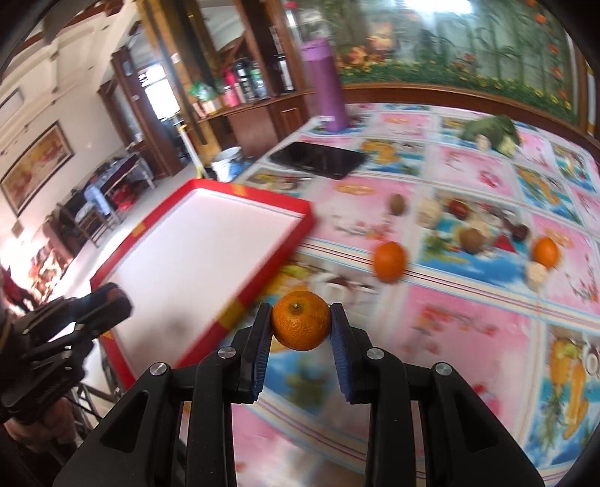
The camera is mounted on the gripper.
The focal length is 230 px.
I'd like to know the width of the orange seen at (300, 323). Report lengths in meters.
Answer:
0.029 meters
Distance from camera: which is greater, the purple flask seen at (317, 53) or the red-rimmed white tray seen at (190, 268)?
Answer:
The purple flask
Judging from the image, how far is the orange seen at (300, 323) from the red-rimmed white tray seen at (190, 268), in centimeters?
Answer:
19.7 centimeters
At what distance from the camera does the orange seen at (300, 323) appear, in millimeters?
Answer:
104 millimeters
